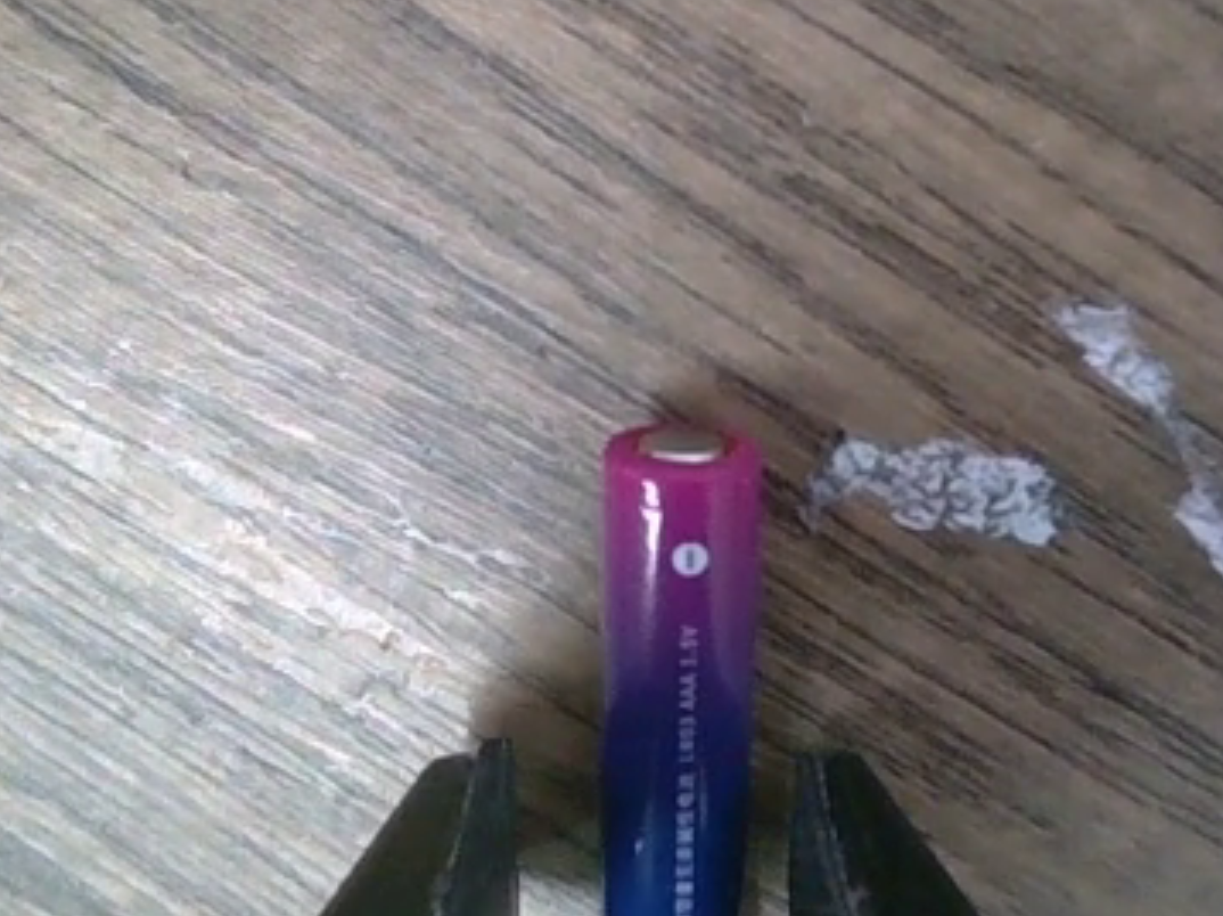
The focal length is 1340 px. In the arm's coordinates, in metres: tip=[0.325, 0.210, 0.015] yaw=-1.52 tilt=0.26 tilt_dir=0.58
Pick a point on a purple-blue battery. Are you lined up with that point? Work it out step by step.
Purple-blue battery: pixel (681, 490)
Spot straight below the gripper: (708, 836)
Offset right in the image ≈ -0.001 m
Offset up in the image ≈ 0.029 m
Image right, in the arm's axes = (cos(yaw), sin(yaw)) = (cos(-1.52), sin(-1.52)) = (0.051, -0.999)
Image up, in the arm's axes = (-sin(yaw), cos(yaw)) = (0.999, 0.051)
Move = offset right × image right + offset up × image up = -0.001 × (0.051, -0.999) + 0.029 × (0.999, 0.051) = (0.029, 0.002) m
New position = tip + move = (0.325, 0.210) + (0.029, 0.002) = (0.354, 0.212) m
Length of the move = √(0.029² + 0.002²) = 0.029 m
Lined up (within 0.02 m)? 0.029 ≥ 0.02, so no
